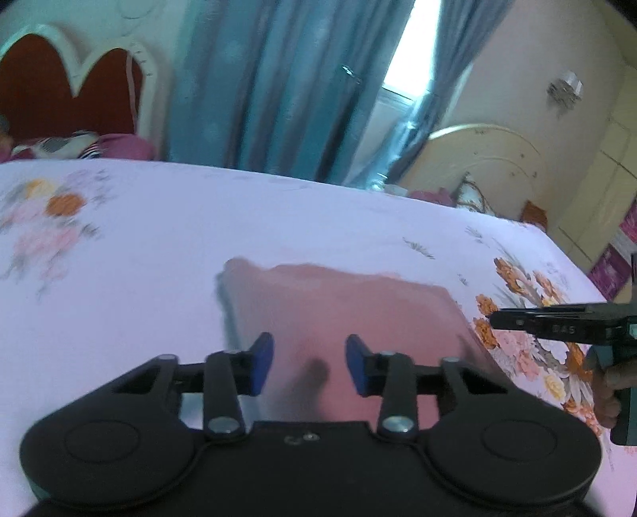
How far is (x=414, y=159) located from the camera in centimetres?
135.7

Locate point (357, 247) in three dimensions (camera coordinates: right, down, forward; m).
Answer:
(0.061, -0.030, 0.404)

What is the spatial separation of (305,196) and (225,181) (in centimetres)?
13.3

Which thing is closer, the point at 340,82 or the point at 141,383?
the point at 141,383

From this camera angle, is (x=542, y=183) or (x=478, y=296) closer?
(x=478, y=296)

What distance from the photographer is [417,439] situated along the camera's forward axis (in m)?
0.055

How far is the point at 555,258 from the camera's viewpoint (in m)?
0.733

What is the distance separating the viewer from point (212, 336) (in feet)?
0.741

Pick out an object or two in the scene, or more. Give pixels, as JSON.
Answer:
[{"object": "flat pink garment", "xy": [339, 310]}]

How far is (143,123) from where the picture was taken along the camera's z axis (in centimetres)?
100.6

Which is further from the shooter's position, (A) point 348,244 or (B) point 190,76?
(B) point 190,76

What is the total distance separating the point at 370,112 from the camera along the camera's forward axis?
1144mm

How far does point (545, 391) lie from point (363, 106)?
1.208 meters

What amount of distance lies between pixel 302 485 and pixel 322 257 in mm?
322

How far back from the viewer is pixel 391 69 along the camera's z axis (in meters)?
1.107

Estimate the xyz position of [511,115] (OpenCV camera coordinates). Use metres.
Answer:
(1.231, -0.951, 1.333)

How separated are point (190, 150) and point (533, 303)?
4.216ft

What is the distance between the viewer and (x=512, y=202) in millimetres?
1724
